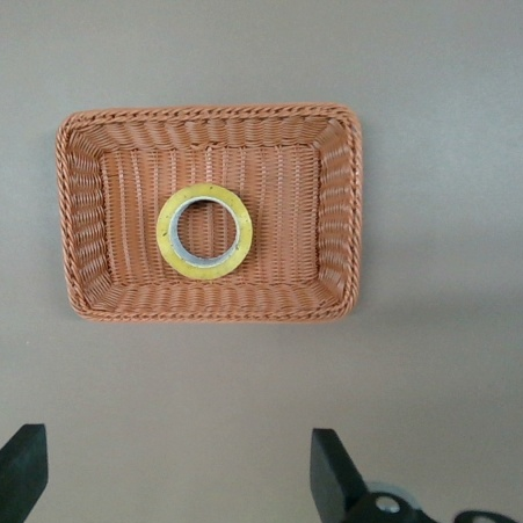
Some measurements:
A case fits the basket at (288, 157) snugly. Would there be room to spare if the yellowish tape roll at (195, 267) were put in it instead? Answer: yes
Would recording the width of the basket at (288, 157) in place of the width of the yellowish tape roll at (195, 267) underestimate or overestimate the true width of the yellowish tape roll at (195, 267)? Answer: overestimate
